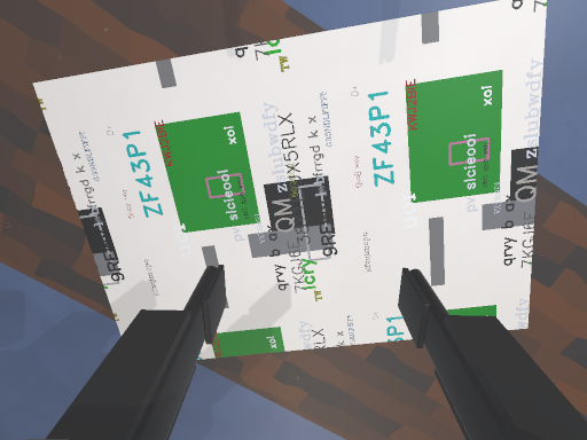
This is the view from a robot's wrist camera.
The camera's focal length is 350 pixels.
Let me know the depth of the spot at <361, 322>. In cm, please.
I'd estimate 25.3 cm.
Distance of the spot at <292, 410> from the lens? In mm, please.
The camera is 282 mm from the spot at <292, 410>.
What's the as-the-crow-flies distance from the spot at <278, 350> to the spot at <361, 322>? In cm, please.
Just about 6.6 cm.
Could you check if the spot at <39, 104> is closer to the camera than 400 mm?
Yes.
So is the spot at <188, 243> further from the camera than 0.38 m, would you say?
No.
